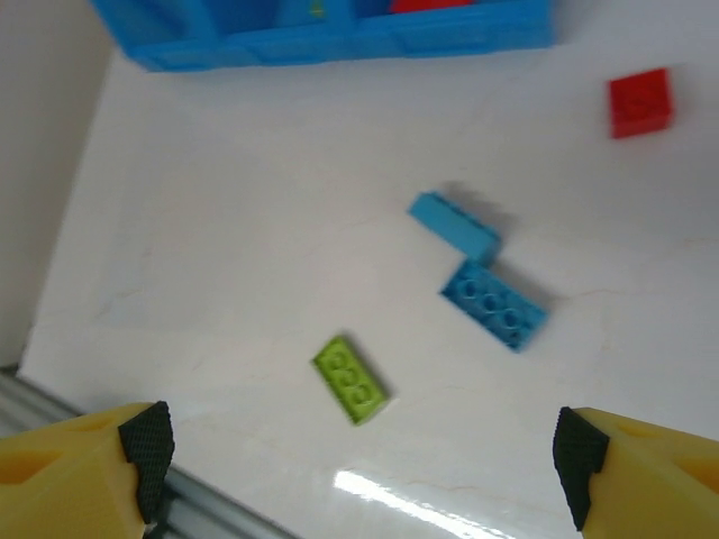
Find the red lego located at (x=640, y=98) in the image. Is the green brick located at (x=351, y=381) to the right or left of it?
left
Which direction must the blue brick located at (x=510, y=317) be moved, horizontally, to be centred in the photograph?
left
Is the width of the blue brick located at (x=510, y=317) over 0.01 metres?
Yes.
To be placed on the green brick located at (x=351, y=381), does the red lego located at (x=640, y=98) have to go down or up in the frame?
down
